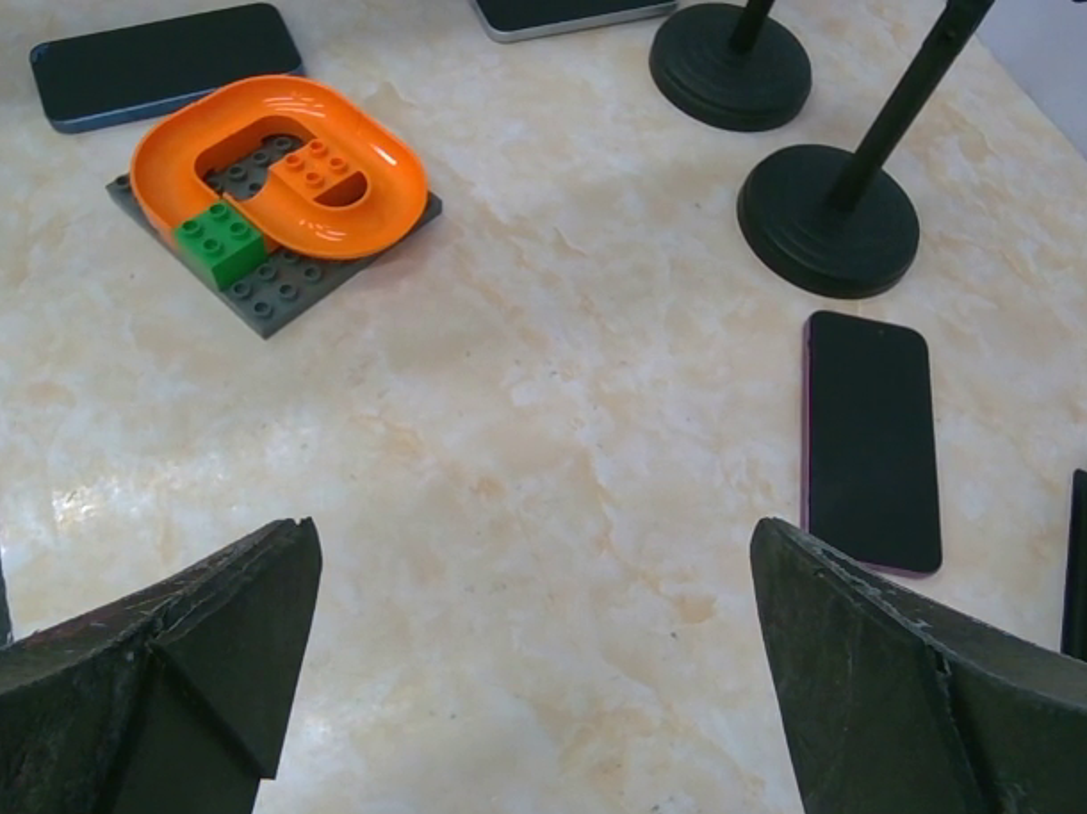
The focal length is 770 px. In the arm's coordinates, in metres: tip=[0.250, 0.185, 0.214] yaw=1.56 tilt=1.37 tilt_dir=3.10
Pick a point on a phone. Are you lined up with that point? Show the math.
Phone: pixel (116, 75)
Going straight down, the gripper lands at: (460, 707)
Error right in the image ≈ -0.221 m
Error up in the image ≈ 0.343 m
Image right, in the arm's axes = (cos(yaw), sin(yaw)) = (cos(1.56), sin(1.56)) = (0.011, 1.000)
Image up, in the arm's axes = (-sin(yaw), cos(yaw)) = (-1.000, 0.011)
Move = error right × image right + error up × image up = -0.221 × (0.011, 1.000) + 0.343 × (-1.000, 0.011) = (-0.345, -0.217) m
Goal = tip + move = (0.250, 0.185) + (-0.345, -0.217) = (-0.095, -0.032) m
Distance to move = √((-0.345)² + (-0.217)²) = 0.408 m
Lined up (within 0.02 m)? 0.408 ≥ 0.02, so no
